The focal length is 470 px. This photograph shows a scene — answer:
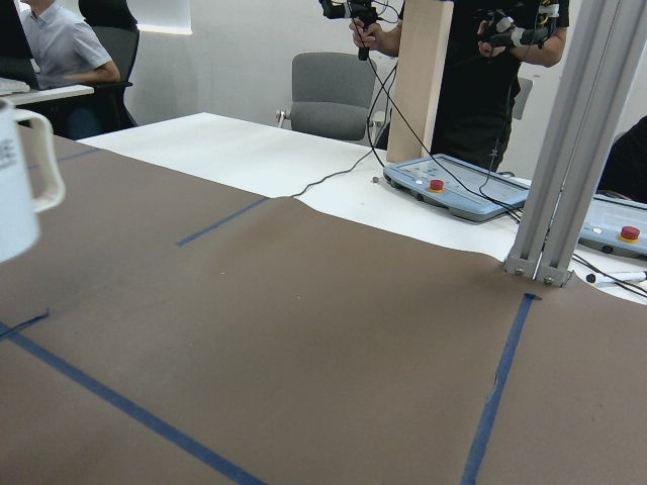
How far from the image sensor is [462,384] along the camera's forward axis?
39.9 centimetres

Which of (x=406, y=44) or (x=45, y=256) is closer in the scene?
(x=45, y=256)

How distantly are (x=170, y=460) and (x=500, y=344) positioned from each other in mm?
308

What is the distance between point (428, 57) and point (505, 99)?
17.82 inches

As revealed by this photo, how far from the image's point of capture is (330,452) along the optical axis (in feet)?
1.09

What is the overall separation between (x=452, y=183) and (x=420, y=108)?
0.810 ft

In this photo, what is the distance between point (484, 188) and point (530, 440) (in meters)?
0.75

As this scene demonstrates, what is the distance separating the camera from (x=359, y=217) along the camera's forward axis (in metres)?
0.94

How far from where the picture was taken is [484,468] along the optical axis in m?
0.33

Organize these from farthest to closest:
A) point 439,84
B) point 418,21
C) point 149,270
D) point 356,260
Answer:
point 439,84
point 418,21
point 356,260
point 149,270

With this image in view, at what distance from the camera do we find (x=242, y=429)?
13.61 inches

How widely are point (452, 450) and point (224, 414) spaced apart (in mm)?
171

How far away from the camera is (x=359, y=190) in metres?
1.06

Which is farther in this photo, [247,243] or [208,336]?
[247,243]

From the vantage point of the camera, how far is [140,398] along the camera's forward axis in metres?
0.37

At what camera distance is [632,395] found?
0.40 metres

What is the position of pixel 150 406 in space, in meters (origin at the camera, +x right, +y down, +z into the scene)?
(-0.135, 0.128, 0.360)

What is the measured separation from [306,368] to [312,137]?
110.6 cm

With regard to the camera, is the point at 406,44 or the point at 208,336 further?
the point at 406,44

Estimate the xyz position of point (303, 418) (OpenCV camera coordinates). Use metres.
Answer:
(-0.016, 0.136, 0.357)

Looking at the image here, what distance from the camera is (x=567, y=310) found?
1.638ft

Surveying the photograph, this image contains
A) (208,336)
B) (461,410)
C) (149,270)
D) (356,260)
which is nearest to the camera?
(461,410)

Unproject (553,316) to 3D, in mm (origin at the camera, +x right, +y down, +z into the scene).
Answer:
(240, 79, 490)
